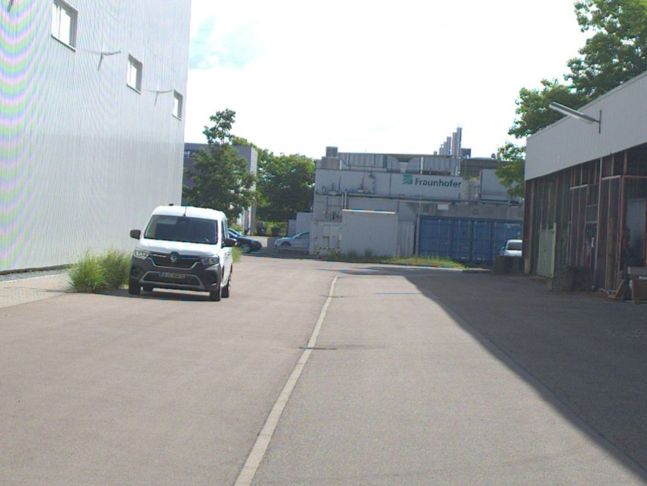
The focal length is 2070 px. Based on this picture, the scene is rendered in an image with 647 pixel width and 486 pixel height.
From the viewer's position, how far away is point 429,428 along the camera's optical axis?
1638 cm

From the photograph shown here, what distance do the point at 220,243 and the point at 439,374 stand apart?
1809 centimetres

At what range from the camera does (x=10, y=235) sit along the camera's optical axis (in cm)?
4211

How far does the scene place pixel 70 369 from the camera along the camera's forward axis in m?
20.1

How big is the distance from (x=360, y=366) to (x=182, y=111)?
54.2m

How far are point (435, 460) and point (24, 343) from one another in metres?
9.98

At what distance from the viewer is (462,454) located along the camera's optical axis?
1448 centimetres

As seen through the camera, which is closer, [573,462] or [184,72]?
[573,462]

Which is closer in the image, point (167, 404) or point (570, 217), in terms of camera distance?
point (167, 404)

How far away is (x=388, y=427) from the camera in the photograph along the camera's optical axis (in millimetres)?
16315

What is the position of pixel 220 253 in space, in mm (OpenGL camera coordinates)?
(-1980, -198, -39769)

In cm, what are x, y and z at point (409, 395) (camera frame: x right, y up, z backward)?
(82, -143, -1960)

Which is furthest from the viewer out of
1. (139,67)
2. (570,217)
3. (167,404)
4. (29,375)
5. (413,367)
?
(570,217)

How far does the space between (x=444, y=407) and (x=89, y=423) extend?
426 cm

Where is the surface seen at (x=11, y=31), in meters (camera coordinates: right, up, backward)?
(-6.18, 4.17, -40.89)

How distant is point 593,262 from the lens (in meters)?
67.9

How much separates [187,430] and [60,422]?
37.1 inches

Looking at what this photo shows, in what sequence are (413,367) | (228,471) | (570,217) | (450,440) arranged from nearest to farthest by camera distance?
1. (228,471)
2. (450,440)
3. (413,367)
4. (570,217)

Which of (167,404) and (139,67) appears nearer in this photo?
(167,404)

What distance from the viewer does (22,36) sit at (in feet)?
138

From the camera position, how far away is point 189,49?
7746cm

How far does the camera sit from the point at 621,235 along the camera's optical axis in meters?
59.5

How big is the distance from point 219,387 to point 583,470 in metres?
6.21
